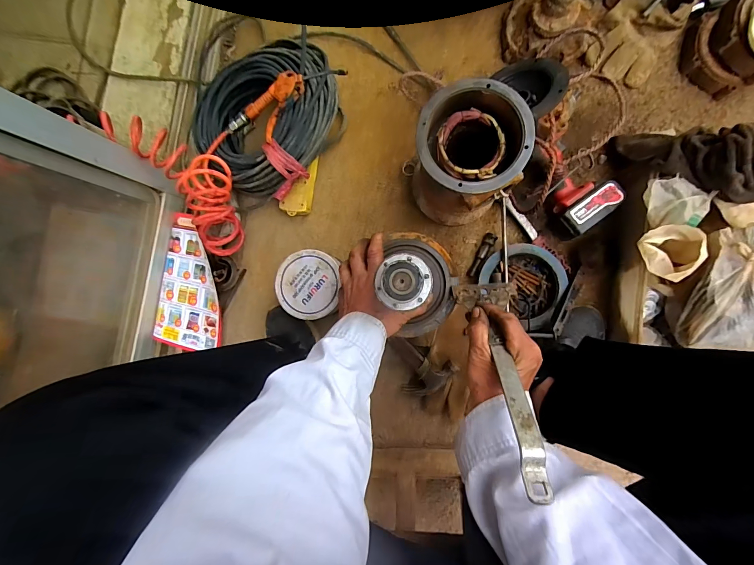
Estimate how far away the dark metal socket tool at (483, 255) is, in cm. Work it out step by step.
Edge pixels: (493, 233), (471, 278)
Physical size across the view ~ 9.3 cm
Size in the image = sqrt((493 - 471)**2 + (278 - 233)**2) = 50 px
Focal length ~ 340 px
Distance from the camera = focal length * physical size / size in the image = 340 * 9.3 / 50 = 63.2 cm
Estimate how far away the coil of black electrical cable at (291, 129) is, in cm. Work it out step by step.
Edge pixels: (199, 153), (312, 43)
Physical size across the view ~ 29.0 cm
Size in the image = sqrt((312 - 199)**2 + (153 - 43)**2) = 158 px
Distance from the camera = focal length * physical size / size in the image = 340 * 29.0 / 158 = 62.4 cm
